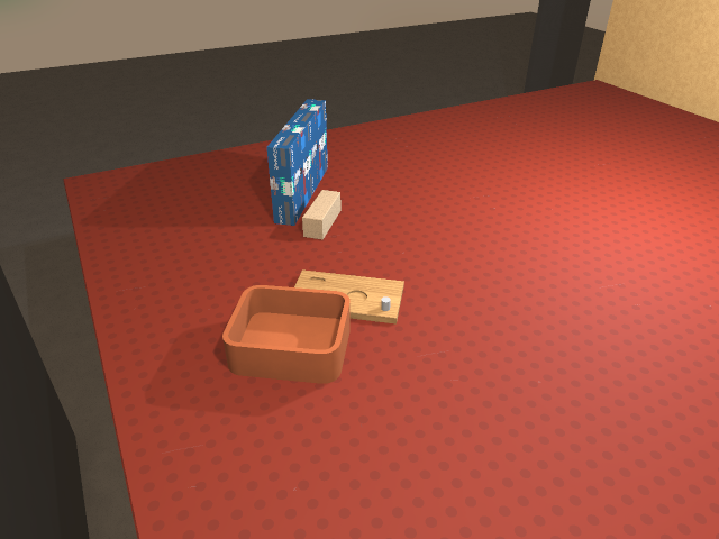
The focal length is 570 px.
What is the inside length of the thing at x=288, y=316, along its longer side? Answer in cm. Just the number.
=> 13.3
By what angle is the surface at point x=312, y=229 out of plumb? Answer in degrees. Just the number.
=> 0
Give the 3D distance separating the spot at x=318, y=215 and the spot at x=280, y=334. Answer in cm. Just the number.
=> 27.2
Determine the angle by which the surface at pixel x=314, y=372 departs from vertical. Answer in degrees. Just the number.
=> 0
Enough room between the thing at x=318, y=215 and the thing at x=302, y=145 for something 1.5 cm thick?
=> yes
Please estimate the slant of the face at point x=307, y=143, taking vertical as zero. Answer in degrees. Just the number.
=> 0
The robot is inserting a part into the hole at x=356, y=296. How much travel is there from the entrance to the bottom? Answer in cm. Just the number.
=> 0.4
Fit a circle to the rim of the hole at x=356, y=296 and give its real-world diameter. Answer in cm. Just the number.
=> 3.1
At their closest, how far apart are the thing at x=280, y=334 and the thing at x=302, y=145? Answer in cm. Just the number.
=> 24.5
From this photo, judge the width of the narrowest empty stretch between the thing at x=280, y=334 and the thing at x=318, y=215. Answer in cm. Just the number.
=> 20.5
